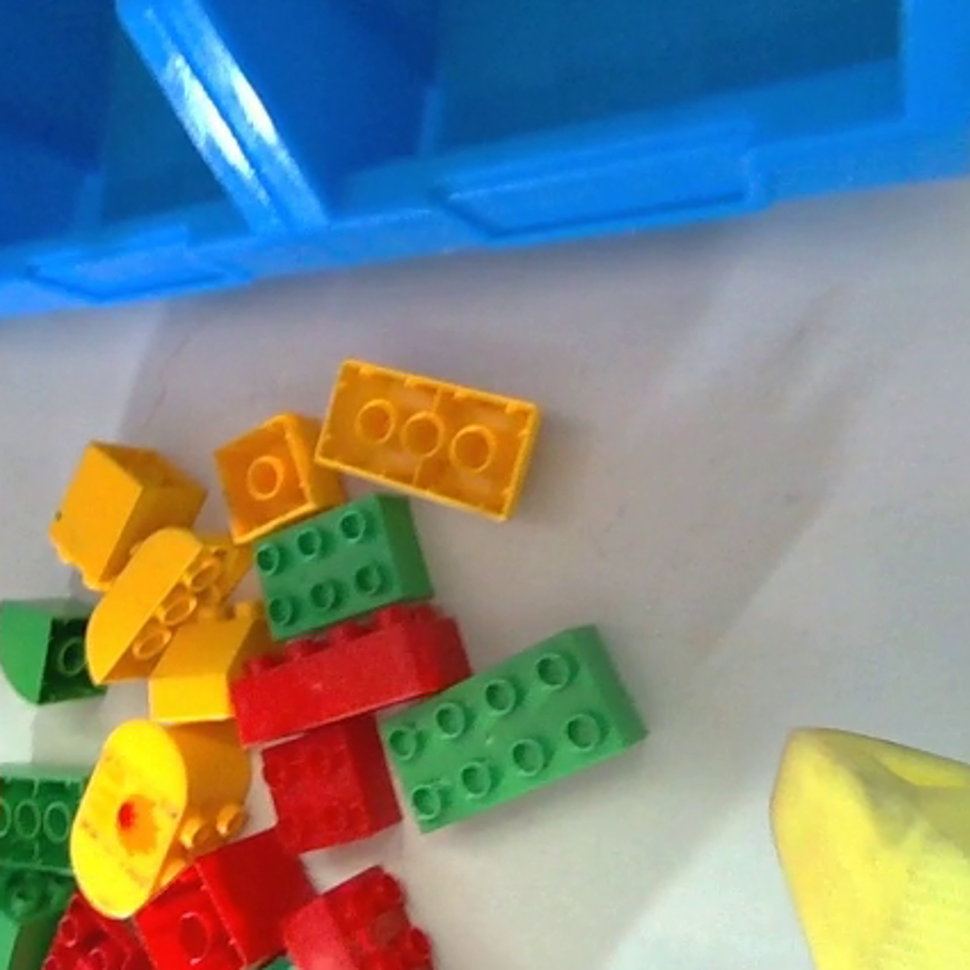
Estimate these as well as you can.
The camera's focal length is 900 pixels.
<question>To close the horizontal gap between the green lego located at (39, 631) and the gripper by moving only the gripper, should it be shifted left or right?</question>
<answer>Left</answer>
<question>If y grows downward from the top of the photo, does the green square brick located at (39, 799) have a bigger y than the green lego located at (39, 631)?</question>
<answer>Yes</answer>
